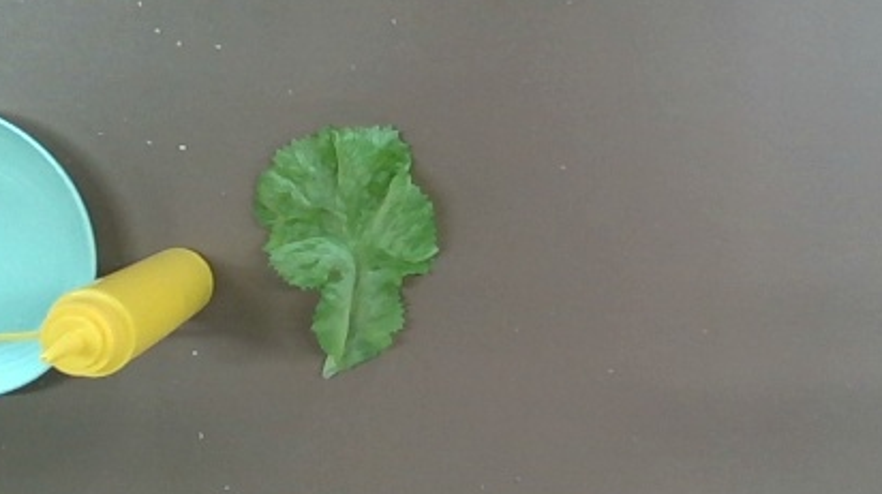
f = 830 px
If a plate must go to the right of both the green lettuce leaf and the yellow squeeze bottle at (129, 309) in the image, which one must it go beside, the yellow squeeze bottle at (129, 309) or the green lettuce leaf? The green lettuce leaf
Looking at a see-through print of this image from behind, is the yellow squeeze bottle at (129, 309) to the right or left of the green lettuce leaf? Right
